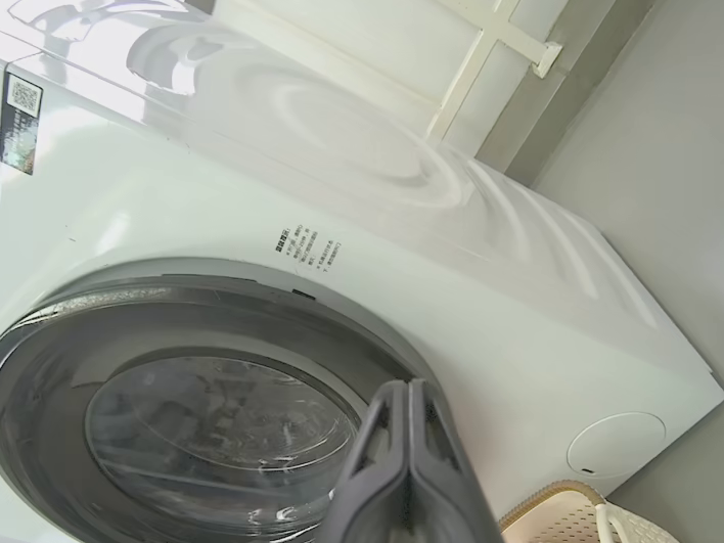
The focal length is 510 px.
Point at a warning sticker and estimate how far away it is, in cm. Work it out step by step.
Pixel: (313, 250)
Edge pixels: (280, 235), (334, 260)
Size in pixels = sqrt((334 - 280)^2 + (260 - 235)^2) = 60 px
Physical size: about 4.7 cm
Depth = focal length * physical size / size in pixels = 510 * 4.7 / 60 = 40.0 cm
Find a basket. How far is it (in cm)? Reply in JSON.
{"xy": [568, 515], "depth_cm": 54.5}
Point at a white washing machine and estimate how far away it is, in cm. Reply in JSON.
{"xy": [172, 252], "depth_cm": 41.0}
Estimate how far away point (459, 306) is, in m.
0.445
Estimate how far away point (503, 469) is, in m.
0.570
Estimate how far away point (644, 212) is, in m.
0.807
